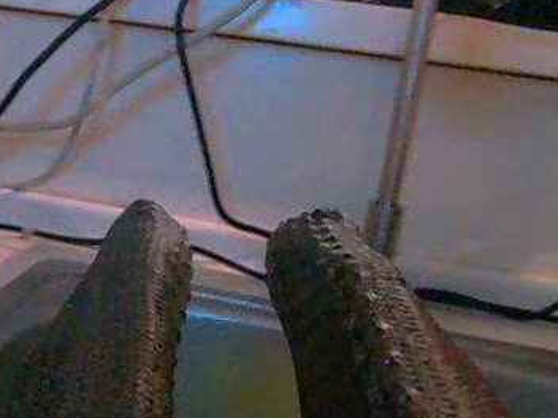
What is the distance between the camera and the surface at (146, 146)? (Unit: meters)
Its depth is about 0.51 meters.

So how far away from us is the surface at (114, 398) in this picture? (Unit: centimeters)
6 centimeters.

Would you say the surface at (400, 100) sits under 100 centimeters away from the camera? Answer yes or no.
Yes

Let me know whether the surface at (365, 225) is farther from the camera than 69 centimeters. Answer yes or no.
No

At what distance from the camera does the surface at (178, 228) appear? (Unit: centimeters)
I'd say 10 centimeters.

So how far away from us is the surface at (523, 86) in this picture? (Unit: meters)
Approximately 0.50 meters.

